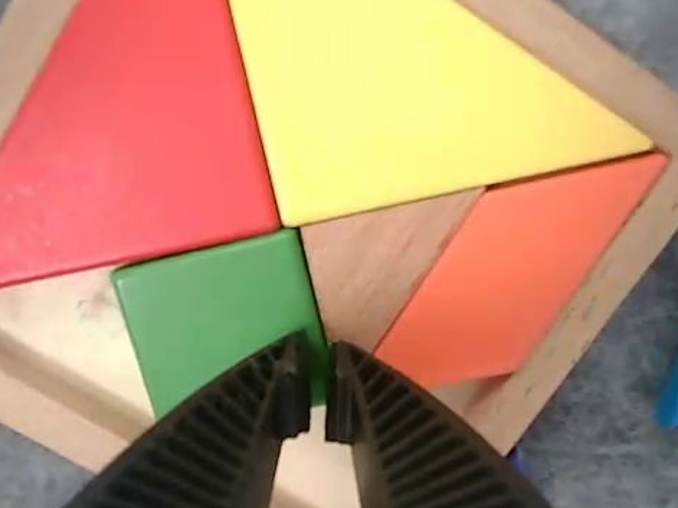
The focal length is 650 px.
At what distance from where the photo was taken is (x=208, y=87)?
11.4 cm

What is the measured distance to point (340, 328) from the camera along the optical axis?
0.412ft

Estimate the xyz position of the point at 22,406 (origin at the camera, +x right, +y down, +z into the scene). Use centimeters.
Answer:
(-6.1, 3.0, 12.8)

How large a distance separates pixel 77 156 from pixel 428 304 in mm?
69

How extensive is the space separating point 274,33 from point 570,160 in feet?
0.188

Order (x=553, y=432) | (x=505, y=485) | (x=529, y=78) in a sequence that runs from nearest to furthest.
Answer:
(x=505, y=485) → (x=529, y=78) → (x=553, y=432)

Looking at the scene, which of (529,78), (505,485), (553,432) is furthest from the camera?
(553,432)

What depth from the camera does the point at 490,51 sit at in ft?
0.374

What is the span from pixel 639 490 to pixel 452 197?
8.0cm

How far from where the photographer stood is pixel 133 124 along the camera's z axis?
116mm

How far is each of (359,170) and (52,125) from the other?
55 millimetres

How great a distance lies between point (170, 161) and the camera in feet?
0.383

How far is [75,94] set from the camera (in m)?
0.115

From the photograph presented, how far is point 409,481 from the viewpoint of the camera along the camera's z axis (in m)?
0.089

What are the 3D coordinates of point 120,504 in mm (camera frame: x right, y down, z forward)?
(-28, 32, 84)

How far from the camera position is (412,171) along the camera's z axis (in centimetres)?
11.8

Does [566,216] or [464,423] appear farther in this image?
[566,216]

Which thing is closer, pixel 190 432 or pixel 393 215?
pixel 190 432

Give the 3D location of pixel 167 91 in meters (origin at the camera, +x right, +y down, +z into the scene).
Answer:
(-0.030, -0.028, 0.114)

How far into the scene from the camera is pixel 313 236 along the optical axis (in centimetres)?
12.2

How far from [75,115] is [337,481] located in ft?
0.288

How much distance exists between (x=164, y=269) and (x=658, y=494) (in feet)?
0.380
